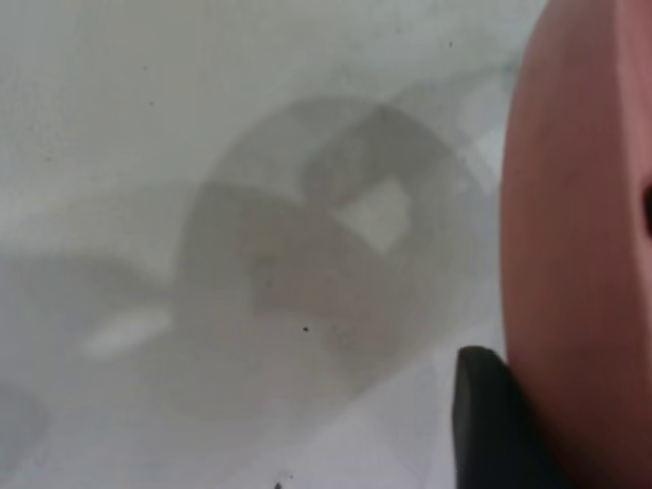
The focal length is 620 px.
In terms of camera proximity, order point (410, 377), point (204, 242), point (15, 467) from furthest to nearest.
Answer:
point (410, 377)
point (204, 242)
point (15, 467)

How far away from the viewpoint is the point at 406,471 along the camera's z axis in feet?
0.94

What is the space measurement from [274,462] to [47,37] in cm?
18.3

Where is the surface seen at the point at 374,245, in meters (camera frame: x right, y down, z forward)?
(0.019, -0.003, 0.285)

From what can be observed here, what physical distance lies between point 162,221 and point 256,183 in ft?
0.14

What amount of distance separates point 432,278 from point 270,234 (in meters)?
0.09

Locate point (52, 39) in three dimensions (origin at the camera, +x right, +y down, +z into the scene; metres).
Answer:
(-0.101, -0.077, 0.227)

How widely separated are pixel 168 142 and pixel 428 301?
13.9 centimetres

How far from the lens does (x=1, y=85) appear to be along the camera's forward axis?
21.8 cm

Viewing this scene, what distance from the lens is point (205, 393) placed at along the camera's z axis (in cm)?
24.2

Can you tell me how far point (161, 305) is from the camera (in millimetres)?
237

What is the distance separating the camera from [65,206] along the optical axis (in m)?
0.22

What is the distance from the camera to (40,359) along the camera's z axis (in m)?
0.22

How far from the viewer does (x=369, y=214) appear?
286 mm

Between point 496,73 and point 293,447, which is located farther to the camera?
point 496,73

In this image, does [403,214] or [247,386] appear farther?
[403,214]

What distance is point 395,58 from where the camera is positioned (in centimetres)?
30.0

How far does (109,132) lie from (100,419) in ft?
0.34

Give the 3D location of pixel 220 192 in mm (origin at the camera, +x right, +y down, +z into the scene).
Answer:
(-45, -24, 252)

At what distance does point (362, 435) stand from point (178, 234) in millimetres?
118

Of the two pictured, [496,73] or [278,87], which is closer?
[278,87]

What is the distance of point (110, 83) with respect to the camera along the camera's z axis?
0.24m

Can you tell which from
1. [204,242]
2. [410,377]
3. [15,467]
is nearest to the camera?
[15,467]
